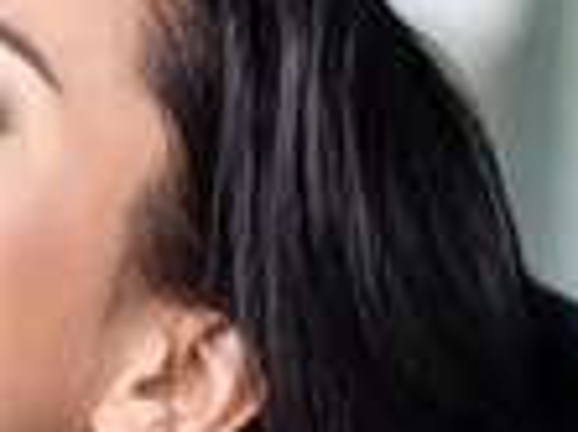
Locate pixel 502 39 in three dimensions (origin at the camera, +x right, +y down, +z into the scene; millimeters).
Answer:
(125, -104, 2414)

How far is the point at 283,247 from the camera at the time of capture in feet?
4.41

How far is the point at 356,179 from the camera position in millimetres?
1361

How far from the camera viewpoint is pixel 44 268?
1311 millimetres

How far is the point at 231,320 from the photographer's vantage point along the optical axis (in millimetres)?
1358

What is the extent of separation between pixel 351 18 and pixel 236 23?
43mm

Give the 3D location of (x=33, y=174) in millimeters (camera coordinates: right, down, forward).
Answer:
(-81, -13, 1312)

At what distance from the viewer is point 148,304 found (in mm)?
1349

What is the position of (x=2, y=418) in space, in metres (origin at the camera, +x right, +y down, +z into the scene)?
(-0.09, 0.06, 1.32)

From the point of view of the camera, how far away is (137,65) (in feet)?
4.42

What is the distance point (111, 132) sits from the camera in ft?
4.38

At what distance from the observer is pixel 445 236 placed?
4.60 ft

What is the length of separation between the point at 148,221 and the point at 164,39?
0.20 feet

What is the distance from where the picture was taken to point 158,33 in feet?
4.44
